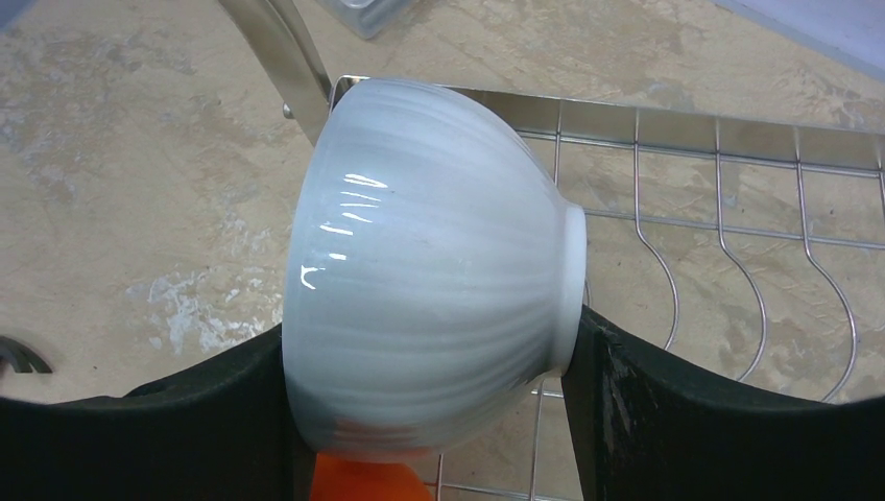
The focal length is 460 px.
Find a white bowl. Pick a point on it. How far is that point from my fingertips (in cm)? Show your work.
Where the fingertips would meet: at (446, 304), depth ≈ 15.0 cm
White bowl: at (428, 271), depth ≈ 9.3 cm
Forward = object depth - fingertip depth = 9.3 - 15.0 = -5.7 cm
Right of the fingertips ≈ -0.3 cm
Down from the fingertips ≈ -1.2 cm
Distance = √(forward² + right² + down²) = √((-5.7)² + (-0.3)² + (-1.2)²) = 5.8 cm
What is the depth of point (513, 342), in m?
0.10
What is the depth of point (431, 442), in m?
0.10
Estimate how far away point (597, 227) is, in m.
0.26
